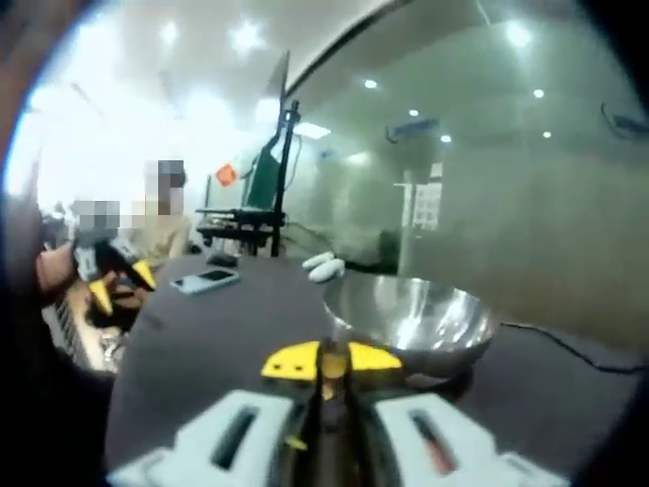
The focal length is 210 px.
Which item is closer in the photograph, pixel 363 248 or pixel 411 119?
pixel 411 119

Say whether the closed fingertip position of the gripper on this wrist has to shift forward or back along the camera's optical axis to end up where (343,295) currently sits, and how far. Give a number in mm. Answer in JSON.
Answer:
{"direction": "forward", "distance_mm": 129}

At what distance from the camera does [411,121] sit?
2.090 ft

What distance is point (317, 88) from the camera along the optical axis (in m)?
1.279

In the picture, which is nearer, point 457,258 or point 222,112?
point 457,258

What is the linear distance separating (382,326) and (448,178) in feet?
1.634

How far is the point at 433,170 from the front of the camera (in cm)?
58.7

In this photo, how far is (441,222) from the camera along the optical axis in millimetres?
577

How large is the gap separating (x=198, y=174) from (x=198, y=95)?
4.272 feet

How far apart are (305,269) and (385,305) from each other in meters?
0.413

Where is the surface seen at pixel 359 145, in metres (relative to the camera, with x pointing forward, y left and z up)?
(0.894, -0.118, 0.459)

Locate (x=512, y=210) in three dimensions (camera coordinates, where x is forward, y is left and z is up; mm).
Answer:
(380, -437, 87)

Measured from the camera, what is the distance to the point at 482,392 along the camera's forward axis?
158mm

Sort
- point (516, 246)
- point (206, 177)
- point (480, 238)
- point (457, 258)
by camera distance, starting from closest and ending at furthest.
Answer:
point (516, 246)
point (480, 238)
point (457, 258)
point (206, 177)

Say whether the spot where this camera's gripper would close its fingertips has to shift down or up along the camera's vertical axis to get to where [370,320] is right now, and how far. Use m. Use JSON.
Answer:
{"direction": "down", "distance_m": 0.040}

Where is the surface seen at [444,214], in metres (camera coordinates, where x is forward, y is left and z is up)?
(0.566, -0.328, 0.094)

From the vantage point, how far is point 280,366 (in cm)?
7.9

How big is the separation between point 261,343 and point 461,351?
23.1cm

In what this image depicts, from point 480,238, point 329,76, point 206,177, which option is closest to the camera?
point 480,238

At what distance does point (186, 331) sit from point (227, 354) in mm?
81

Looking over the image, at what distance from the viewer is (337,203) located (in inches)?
41.54

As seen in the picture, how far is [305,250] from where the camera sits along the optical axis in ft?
4.396

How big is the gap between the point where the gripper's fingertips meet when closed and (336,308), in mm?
110

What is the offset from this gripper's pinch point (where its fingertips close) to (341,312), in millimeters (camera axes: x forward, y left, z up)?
(113, 2, -22)

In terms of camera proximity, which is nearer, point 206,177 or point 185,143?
point 185,143

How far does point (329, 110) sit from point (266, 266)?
1.040 meters

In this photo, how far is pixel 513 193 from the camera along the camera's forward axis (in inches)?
14.71
